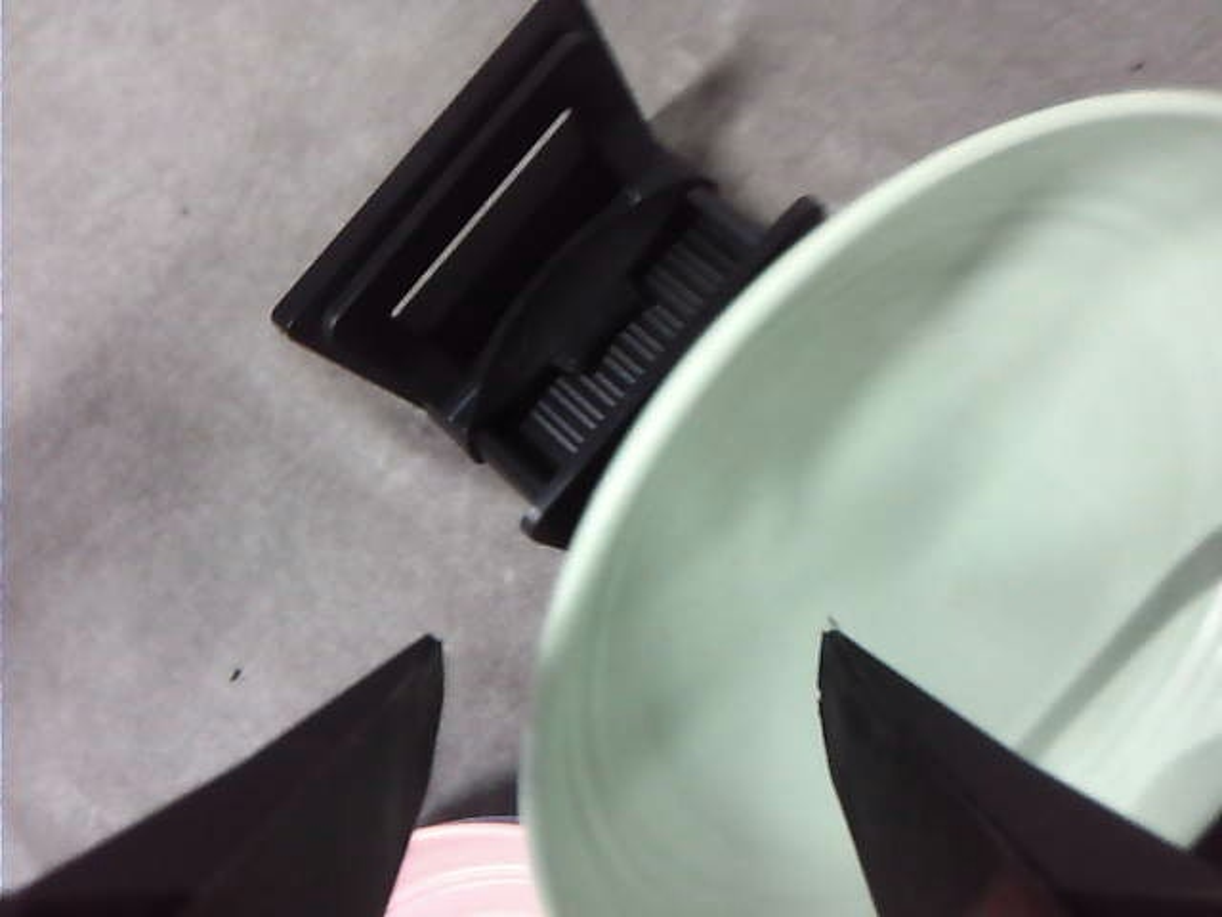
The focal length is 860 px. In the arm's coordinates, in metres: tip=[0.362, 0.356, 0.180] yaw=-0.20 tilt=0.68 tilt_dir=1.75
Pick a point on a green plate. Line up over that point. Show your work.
Green plate: pixel (940, 440)
Spot straight below the gripper: (670, 665)
Gap right in the image ≈ 0.047 m
Gap up in the image ≈ 0.041 m
Image right, in the arm's axes = (cos(yaw), sin(yaw)) = (cos(-0.20), sin(-0.20)) = (0.980, -0.199)
Image up, in the arm's axes = (-sin(yaw), cos(yaw)) = (0.199, 0.980)
Move = gap right × image right + gap up × image up = 0.047 × (0.980, -0.199) + 0.041 × (0.199, 0.980) = (0.054, 0.031) m
Target = tip + move = (0.362, 0.356) + (0.054, 0.031) = (0.416, 0.387) m
Length of the move = √(0.054² + 0.031²) = 0.062 m
Lined up to begin with (within 0.02 m)? 0.062 ≥ 0.02, so no
